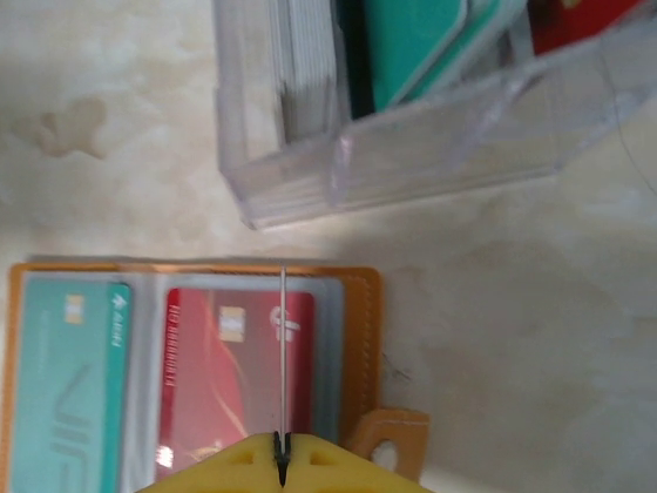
In the camera image, which way should you not move to go from the teal card at pixel (72, 372) toward the red credit card at pixel (223, 378), right or left? left
Which edge should a side-to-side scan start from, right or left, if the teal card at pixel (72, 372) is meant to come ahead of the red credit card at pixel (223, 378)? left
